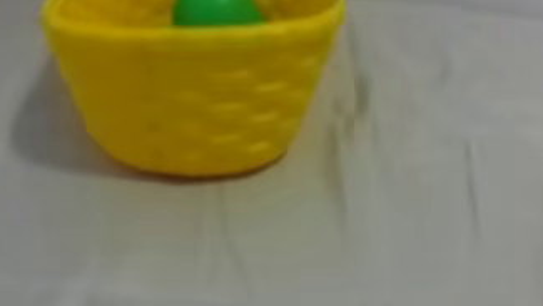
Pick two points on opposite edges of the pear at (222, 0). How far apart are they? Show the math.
Physical size: about 6.3 cm
Opposite edges: (176, 0), (253, 0)
Size in pixels = 253 - 176 = 77 px
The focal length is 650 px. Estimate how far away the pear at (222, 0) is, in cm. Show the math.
Depth = focal length * physical size / size in pixels = 650 * 6.3 / 77 = 53.2 cm
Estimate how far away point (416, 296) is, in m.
0.377
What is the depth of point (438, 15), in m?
0.648
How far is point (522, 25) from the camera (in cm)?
65.0
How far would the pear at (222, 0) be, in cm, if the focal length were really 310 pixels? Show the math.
Depth = focal length * physical size / size in pixels = 310 * 6.3 / 77 = 25.4 cm
